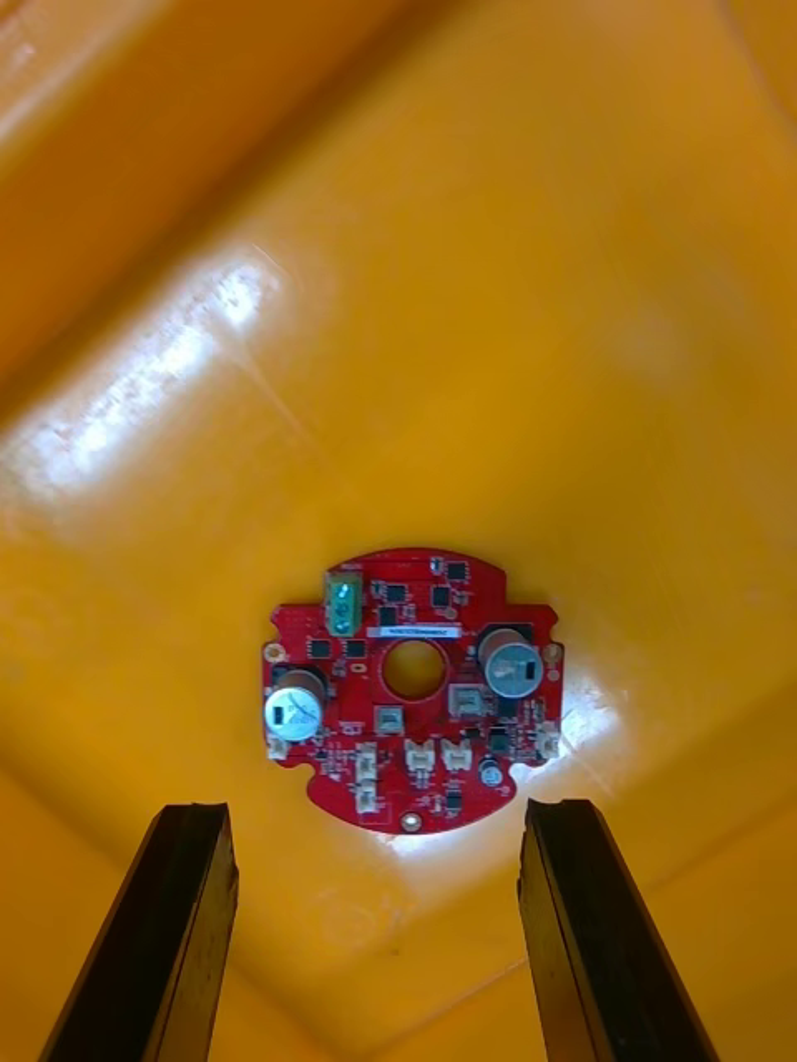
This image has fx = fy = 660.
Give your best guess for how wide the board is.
I'd estimate 91 mm.
